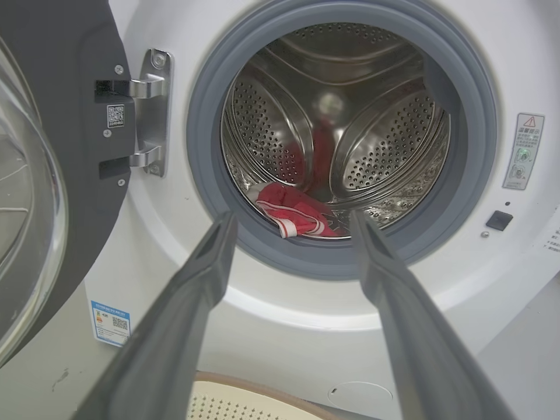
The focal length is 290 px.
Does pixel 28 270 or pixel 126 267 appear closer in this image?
pixel 28 270

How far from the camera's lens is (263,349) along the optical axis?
47.9 centimetres

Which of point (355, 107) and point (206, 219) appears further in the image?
point (355, 107)

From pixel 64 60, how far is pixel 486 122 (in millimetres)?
372

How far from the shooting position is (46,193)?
17.8 centimetres

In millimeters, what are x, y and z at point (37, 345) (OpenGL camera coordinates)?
(-452, -252, -547)

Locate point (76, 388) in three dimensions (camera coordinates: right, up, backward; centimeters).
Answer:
(-35.4, -31.1, -51.0)

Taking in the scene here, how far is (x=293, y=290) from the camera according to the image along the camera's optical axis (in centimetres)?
42.9

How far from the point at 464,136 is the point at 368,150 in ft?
1.38

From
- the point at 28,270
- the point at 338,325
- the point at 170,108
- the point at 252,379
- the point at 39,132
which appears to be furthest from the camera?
the point at 252,379

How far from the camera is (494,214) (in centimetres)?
31.6

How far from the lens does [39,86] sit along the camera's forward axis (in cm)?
20.6

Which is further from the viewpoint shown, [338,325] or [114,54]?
[338,325]

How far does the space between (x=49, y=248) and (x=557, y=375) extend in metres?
1.18

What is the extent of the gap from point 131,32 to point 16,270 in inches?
9.00

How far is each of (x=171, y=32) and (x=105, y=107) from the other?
100mm

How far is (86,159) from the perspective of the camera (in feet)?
0.86

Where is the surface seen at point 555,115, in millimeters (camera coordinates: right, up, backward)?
(270, 93, -252)

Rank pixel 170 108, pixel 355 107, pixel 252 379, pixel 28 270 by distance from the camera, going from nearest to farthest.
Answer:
pixel 28 270
pixel 170 108
pixel 252 379
pixel 355 107

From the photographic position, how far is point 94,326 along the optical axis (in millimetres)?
528

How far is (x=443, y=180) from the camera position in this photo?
1.119 feet

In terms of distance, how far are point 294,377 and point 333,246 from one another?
255mm

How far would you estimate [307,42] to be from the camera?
0.59 metres
